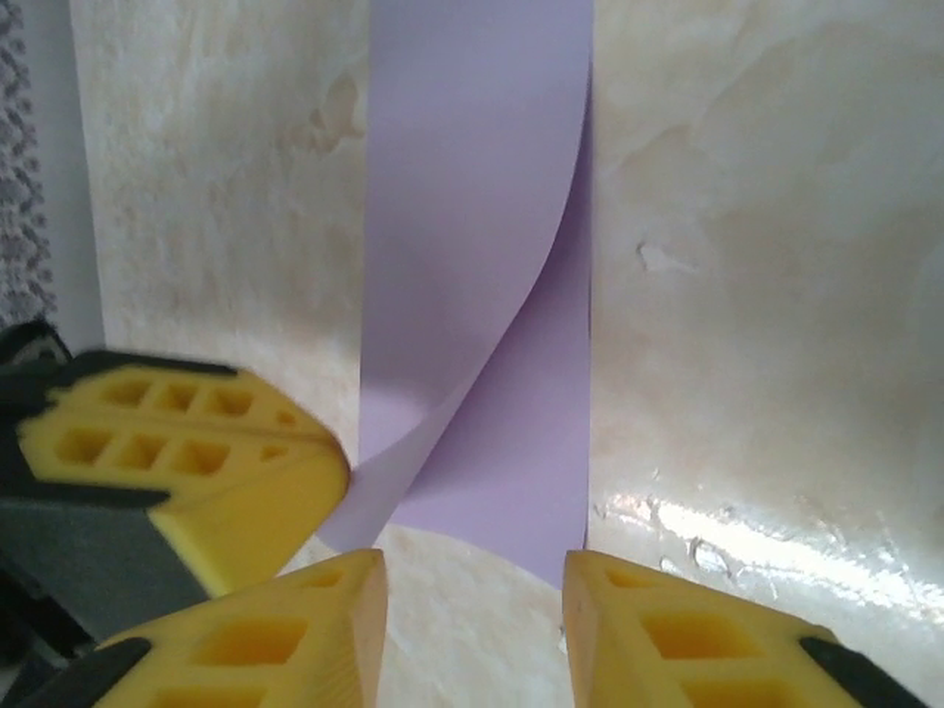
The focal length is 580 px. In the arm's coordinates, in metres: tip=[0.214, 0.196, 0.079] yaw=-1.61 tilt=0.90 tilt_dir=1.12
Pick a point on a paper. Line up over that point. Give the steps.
Paper: at (477, 103)
Where the gripper would land: (693, 480)
Offset right in the picture ≈ -0.073 m
Offset up in the picture ≈ 0.102 m
Picture right, in the arm's axes = (cos(yaw), sin(yaw)) = (cos(-1.61), sin(-1.61)) = (-0.039, -0.999)
Picture up, in the arm's axes = (-sin(yaw), cos(yaw)) = (0.999, -0.039)
Move = offset right × picture right + offset up × picture up = -0.073 × (-0.039, -0.999) + 0.102 × (0.999, -0.039) = (0.105, 0.069) m
Goal = tip + move = (0.214, 0.196) + (0.105, 0.069) = (0.319, 0.265) m
Length of the move = √(0.105² + 0.069²) = 0.126 m
Lined up to begin with (within 0.02 m)? 0.126 ≥ 0.02, so no
